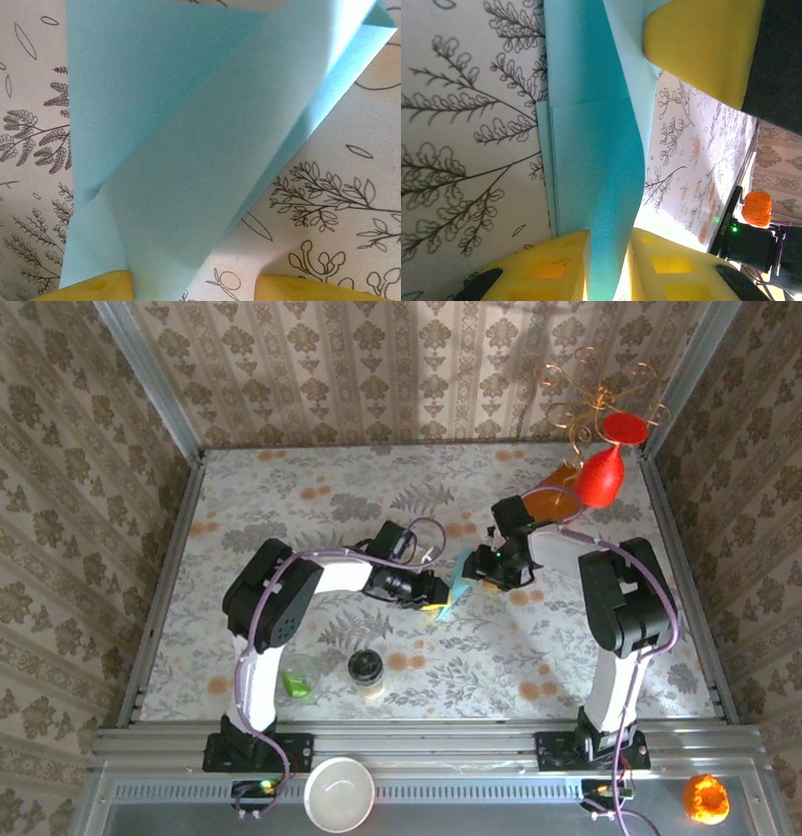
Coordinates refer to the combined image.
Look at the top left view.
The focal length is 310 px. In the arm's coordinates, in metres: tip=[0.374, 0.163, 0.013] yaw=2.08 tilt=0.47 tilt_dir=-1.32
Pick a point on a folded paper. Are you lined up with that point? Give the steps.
Folded paper: pixel (179, 160)
Where the gripper would land: (207, 274)
Gap right in the image ≈ -0.004 m
Gap up in the image ≈ 0.039 m
Image right, in the arm's axes = (cos(yaw), sin(yaw)) = (cos(2.08), sin(2.08)) = (-0.487, 0.873)
Image up, in the arm's axes = (-sin(yaw), cos(yaw)) = (-0.873, -0.487)
Move = gap right × image right + gap up × image up = -0.004 × (-0.487, 0.873) + 0.039 × (-0.873, -0.487) = (-0.032, -0.022) m
Target = tip + move = (0.374, 0.163) + (-0.032, -0.022) = (0.342, 0.141) m
Distance to move = √((-0.032)² + (-0.022)²) = 0.039 m
Lined up (within 0.02 m)? 0.039 ≥ 0.02, so no
